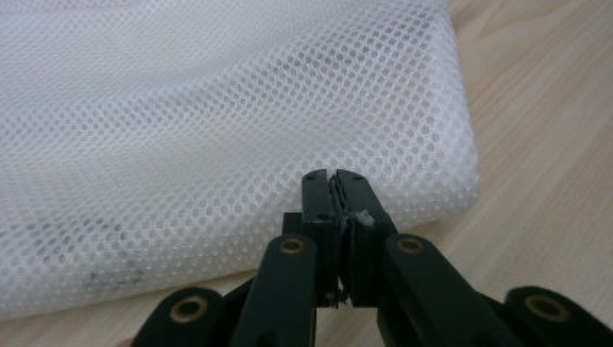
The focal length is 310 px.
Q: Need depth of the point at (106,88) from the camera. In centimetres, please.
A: 16.4
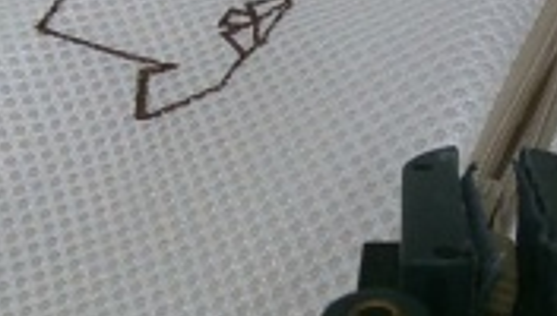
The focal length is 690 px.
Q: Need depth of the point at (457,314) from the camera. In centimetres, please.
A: 7.5
